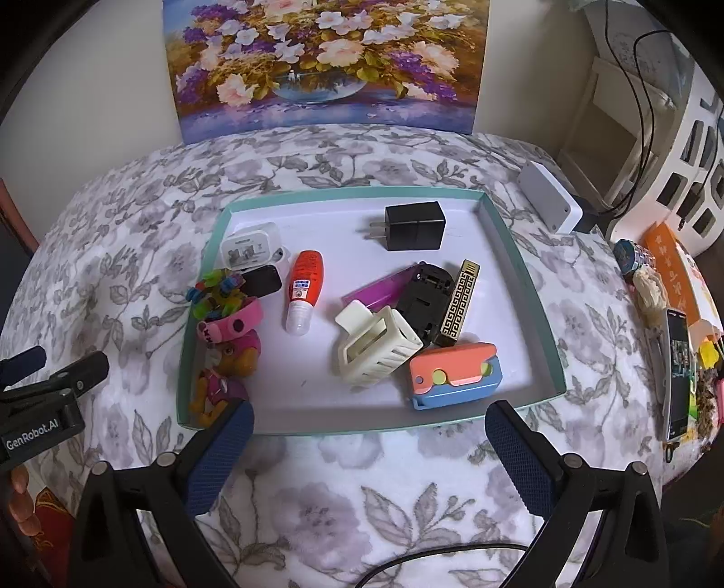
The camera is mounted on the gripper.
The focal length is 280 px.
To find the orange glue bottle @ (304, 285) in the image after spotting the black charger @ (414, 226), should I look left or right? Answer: Left
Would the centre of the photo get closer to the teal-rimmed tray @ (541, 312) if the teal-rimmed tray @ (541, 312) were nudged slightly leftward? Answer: Yes
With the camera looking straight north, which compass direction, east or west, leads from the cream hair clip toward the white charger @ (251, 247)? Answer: West
